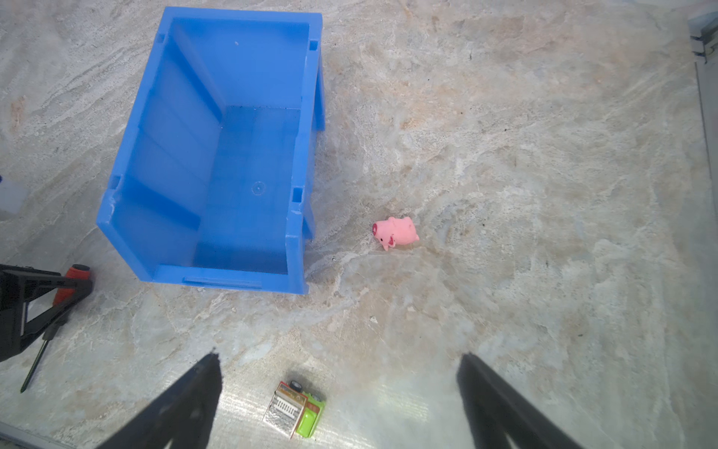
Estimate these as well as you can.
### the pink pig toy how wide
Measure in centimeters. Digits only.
2.9

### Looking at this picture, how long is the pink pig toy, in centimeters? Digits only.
4.2

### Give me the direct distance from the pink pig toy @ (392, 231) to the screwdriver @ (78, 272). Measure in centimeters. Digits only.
34.4

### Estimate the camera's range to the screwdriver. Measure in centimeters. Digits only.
27.5

